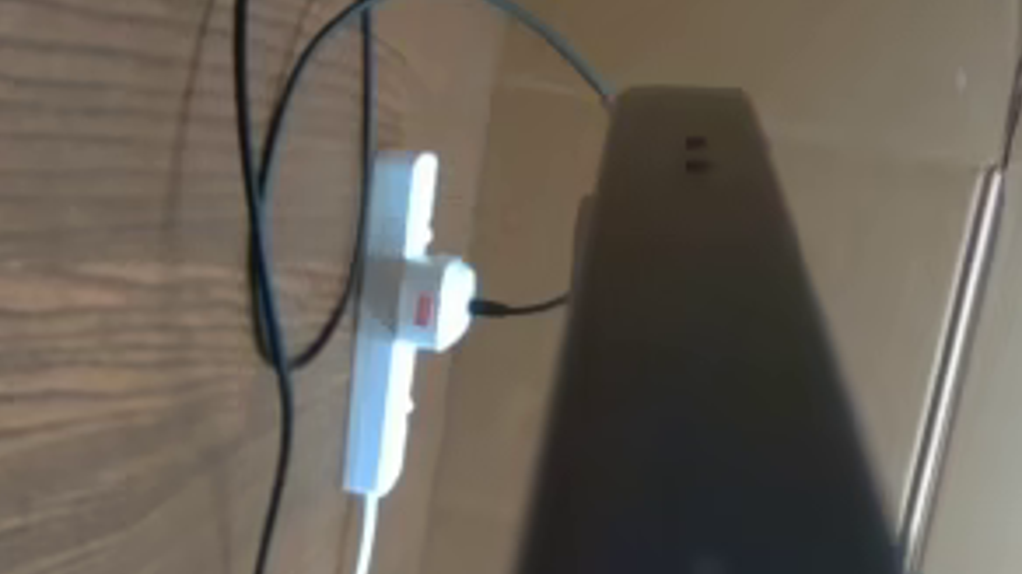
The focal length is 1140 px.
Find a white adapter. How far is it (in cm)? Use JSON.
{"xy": [414, 306], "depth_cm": 63.7}
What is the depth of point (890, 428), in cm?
102.1
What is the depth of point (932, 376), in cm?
101.0
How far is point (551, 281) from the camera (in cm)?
103.4
